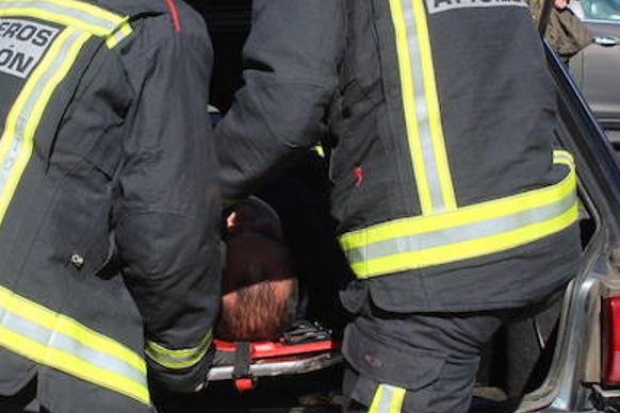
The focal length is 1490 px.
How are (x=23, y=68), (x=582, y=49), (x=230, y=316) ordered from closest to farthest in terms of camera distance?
(x=23, y=68) → (x=230, y=316) → (x=582, y=49)

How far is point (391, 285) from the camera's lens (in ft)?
9.89

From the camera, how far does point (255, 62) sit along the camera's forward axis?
3052 millimetres

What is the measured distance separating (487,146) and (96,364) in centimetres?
88

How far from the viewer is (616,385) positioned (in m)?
3.49

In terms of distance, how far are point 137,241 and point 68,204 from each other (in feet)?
0.48

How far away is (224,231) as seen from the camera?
3575mm

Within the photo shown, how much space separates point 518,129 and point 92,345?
0.96 metres

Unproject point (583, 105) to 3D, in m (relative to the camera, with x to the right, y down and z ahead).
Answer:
(0.70, -0.26, 3.92)

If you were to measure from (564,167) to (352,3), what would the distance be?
575 millimetres

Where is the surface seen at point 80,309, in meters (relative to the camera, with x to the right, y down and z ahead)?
(-0.43, 0.19, 2.80)

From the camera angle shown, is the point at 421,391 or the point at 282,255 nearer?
the point at 421,391

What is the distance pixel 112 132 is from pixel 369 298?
0.65m

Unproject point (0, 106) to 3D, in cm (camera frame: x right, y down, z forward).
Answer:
(-58, -19, 275)

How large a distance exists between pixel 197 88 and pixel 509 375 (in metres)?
1.34

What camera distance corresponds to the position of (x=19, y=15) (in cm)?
285

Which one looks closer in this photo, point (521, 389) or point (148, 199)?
point (148, 199)

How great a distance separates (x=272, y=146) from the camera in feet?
9.97

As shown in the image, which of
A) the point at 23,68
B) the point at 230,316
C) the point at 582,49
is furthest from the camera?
the point at 582,49

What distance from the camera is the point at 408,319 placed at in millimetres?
3024

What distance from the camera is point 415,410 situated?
301cm

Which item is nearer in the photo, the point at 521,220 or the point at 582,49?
the point at 521,220

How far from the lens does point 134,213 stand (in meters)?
2.78
